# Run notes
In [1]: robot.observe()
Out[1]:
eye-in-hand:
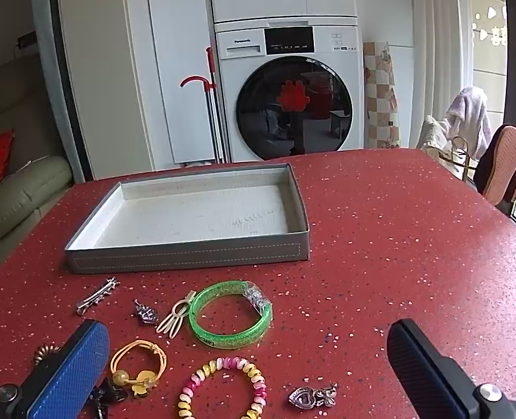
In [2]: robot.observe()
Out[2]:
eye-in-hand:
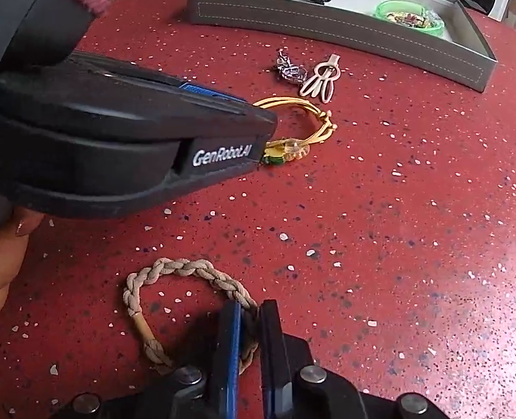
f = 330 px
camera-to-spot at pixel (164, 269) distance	5in
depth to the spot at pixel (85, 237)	6in
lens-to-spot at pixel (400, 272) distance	6in
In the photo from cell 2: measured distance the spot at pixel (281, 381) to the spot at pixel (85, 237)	5in
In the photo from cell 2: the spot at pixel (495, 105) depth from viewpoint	9in
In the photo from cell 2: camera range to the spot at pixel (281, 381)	3in
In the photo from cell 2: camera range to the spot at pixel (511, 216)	6in
